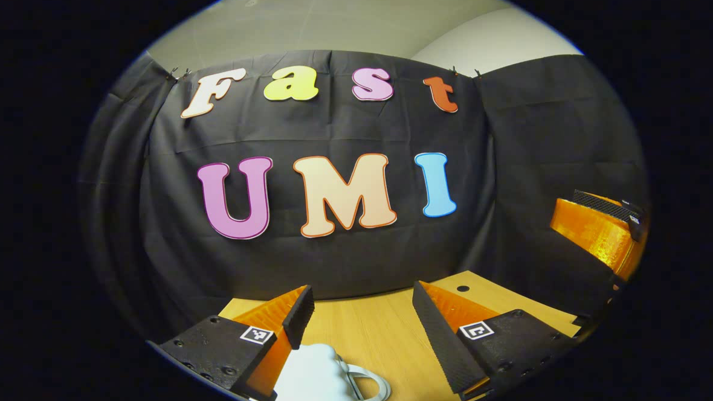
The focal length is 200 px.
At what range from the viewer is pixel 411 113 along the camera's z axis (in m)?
0.72

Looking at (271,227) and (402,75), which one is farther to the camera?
(402,75)

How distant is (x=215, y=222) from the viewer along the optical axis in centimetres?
55.4

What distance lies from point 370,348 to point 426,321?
465 millimetres

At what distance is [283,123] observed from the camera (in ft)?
1.96

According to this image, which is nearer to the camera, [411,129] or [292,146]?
[292,146]

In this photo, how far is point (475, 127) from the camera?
795 mm

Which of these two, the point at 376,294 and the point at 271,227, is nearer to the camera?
the point at 271,227

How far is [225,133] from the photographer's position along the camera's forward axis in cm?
54.9

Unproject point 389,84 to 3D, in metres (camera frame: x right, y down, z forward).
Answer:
(0.143, -0.589, 0.708)

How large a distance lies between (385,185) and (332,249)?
318 mm

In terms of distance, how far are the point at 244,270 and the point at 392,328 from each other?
565mm

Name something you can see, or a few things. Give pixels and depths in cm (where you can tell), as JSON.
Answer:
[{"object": "grey loop handle", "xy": [385, 389]}, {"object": "pale wooden desk", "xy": [368, 338], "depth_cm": 42.0}]

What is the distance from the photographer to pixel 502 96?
0.75 metres

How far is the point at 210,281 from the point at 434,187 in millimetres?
1030

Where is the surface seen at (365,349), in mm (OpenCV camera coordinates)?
(22, 453, 370)

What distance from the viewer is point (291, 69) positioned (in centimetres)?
60.8

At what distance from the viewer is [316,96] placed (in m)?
0.62
